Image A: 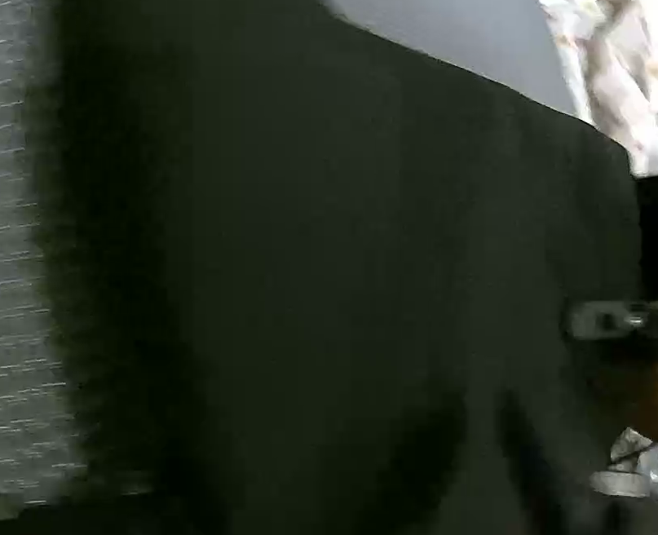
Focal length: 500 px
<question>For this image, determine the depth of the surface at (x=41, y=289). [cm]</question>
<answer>9.3</answer>
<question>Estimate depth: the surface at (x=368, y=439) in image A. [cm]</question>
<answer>13.2</answer>
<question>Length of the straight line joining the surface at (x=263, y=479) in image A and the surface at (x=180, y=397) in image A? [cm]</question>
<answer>2.7</answer>
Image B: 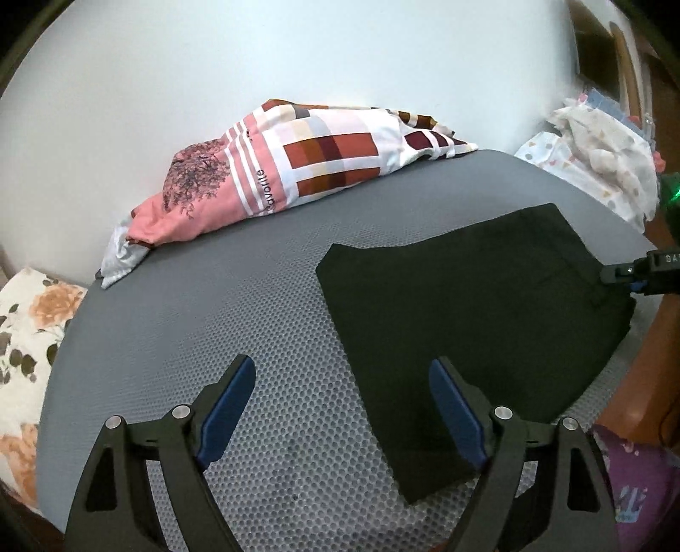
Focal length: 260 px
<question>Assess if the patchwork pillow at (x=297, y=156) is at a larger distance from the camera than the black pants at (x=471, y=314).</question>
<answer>Yes</answer>
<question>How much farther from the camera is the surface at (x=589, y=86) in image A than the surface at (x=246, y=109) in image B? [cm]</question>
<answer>39.1</answer>
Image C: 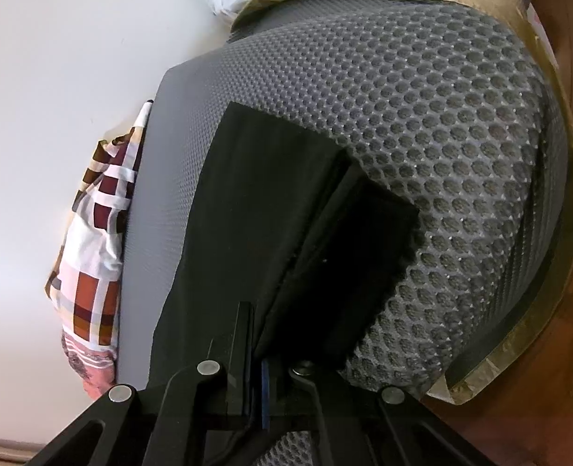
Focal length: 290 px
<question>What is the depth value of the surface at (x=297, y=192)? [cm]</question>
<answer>10.7</answer>
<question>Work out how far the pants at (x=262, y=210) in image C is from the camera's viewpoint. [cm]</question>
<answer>12.5</answer>
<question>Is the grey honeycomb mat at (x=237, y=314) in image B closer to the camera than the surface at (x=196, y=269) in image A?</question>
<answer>No</answer>
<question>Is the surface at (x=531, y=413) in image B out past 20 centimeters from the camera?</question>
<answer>No</answer>
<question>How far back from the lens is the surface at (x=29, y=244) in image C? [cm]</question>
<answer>50.0</answer>
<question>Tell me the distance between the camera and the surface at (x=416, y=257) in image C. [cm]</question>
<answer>7.7</answer>
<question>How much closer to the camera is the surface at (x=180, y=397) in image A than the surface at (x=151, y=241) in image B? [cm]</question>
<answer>28.0</answer>
